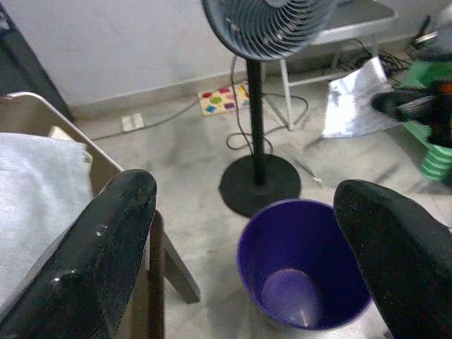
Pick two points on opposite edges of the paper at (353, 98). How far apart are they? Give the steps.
True span: about 7.3 cm
Edges: (348, 75), (362, 134)
Apparent span = sqrt((362 - 348)^2 + (134 - 75)^2) = 61 px
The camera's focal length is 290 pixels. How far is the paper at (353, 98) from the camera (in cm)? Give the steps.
Depth = focal length * true span / apparent span = 290 * 7.3 / 61 = 34.7 cm
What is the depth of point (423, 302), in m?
0.060
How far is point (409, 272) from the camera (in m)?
0.065
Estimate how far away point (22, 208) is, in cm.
18.0
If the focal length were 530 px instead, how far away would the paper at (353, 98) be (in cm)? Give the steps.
Depth = focal length * true span / apparent span = 530 * 7.3 / 61 = 63.4 cm
